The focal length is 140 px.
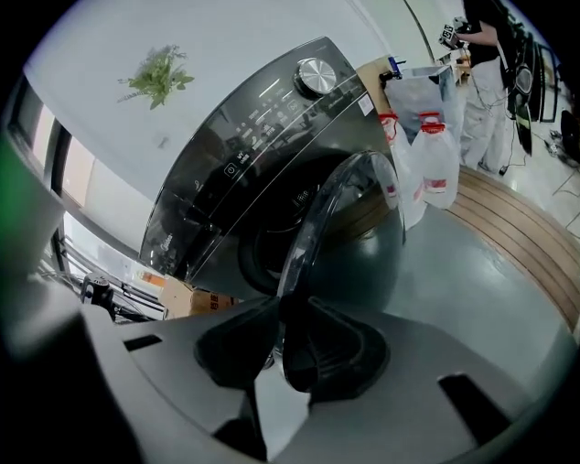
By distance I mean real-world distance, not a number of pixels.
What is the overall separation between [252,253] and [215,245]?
78 millimetres

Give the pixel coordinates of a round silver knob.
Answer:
(315,76)

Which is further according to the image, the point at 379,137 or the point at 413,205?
the point at 413,205

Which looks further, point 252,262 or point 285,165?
point 252,262

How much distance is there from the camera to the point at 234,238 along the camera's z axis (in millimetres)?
253

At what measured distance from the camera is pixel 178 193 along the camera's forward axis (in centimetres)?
17.8

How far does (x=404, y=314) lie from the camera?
0.47m

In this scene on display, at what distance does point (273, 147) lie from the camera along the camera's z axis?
0.616 ft

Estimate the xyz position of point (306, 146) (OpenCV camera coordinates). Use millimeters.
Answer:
(26, -138, 202)

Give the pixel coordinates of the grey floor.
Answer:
(473, 273)

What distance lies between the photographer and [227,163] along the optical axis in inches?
7.04

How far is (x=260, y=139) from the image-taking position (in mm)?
176

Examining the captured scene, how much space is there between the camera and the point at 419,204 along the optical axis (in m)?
0.52

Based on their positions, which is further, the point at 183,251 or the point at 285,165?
the point at 183,251

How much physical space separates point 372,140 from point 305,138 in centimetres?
16.4

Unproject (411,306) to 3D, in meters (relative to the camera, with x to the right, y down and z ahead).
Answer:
(0.553, 0.342, 0.464)

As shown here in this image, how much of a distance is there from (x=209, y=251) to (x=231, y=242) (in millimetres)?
51

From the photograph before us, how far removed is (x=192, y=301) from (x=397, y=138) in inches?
62.18

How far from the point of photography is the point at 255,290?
37.8 cm
